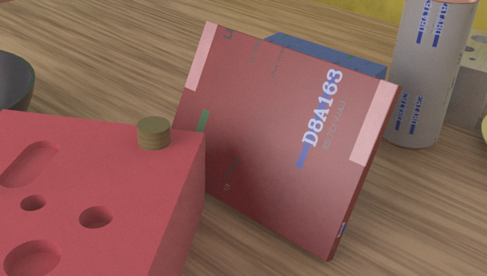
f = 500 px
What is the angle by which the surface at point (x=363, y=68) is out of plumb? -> 90 deg.
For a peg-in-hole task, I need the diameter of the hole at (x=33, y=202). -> 1.3cm.
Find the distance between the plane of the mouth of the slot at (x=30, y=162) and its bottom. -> 0.5cm.
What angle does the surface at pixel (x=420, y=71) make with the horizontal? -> 90 deg.
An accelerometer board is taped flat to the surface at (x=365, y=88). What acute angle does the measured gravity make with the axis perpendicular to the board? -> 62 deg.
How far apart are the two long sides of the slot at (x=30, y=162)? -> 2.0cm.
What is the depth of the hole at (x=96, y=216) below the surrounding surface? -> 1.1cm.
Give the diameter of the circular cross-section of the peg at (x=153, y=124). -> 2.0cm.
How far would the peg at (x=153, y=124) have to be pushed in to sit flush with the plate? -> 1.3cm.
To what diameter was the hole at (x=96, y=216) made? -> 1.7cm.
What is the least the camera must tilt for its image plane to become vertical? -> 32 deg.
